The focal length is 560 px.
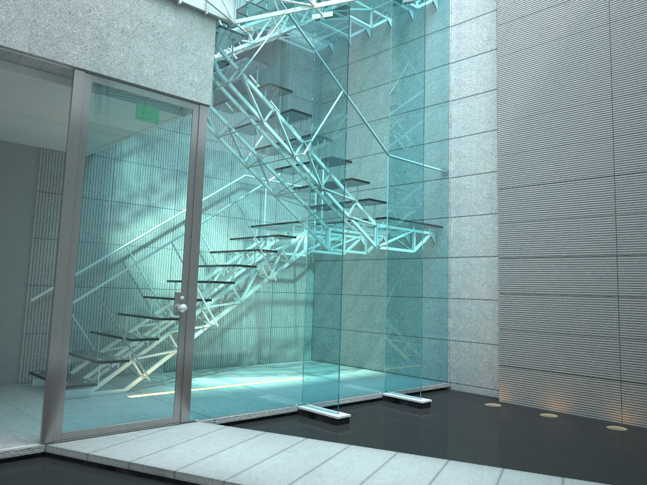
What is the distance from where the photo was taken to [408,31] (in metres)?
5.02

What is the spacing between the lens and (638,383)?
4077 millimetres

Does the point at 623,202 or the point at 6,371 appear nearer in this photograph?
the point at 623,202

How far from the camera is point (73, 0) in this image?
3.16 m

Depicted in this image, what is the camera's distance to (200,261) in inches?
143

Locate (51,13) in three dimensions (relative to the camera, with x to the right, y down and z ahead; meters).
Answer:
(-1.49, -1.15, 3.07)

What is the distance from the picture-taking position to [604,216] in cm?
437

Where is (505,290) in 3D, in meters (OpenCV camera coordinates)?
(1.59, 0.59, 4.91)

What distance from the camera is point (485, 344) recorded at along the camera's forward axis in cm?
519

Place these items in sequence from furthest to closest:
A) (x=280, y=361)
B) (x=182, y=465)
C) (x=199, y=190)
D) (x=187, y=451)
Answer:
(x=280, y=361)
(x=199, y=190)
(x=187, y=451)
(x=182, y=465)

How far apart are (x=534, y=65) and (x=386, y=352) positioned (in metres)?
2.83

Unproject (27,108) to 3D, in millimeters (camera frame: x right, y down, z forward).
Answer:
(-2005, -774, 3793)

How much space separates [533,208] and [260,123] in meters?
2.44

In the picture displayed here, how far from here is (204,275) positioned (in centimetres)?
365

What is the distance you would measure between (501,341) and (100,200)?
3482 mm

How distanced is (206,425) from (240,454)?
0.64 meters

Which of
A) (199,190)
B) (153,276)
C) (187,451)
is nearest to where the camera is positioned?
(187,451)

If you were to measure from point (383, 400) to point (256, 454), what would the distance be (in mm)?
2053

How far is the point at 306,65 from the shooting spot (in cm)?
440

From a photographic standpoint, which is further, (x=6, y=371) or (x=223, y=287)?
(x=6, y=371)

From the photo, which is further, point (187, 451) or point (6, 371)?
point (6, 371)

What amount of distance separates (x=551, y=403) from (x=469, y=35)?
357cm

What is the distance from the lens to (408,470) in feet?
8.83
